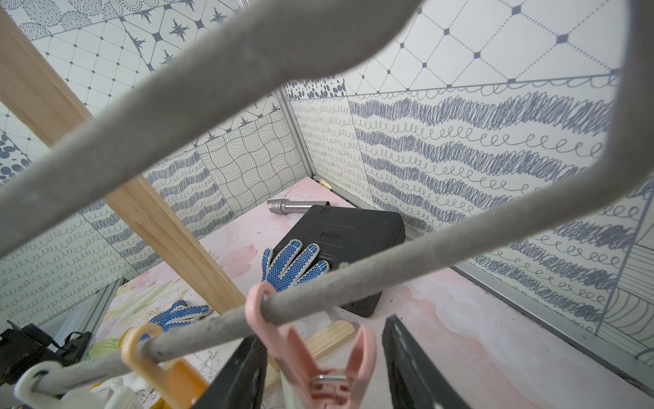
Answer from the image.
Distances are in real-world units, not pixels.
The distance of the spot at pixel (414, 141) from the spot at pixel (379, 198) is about 20.9 centimeters.
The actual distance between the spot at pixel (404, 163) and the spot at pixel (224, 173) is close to 62.7 centimeters.
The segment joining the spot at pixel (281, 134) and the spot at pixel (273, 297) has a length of 82.7 centimeters.
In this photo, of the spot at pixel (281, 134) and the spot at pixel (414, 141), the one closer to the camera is the spot at pixel (414, 141).
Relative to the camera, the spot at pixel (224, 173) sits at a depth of 80.3 centimeters.
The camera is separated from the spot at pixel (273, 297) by 8.2 centimeters.
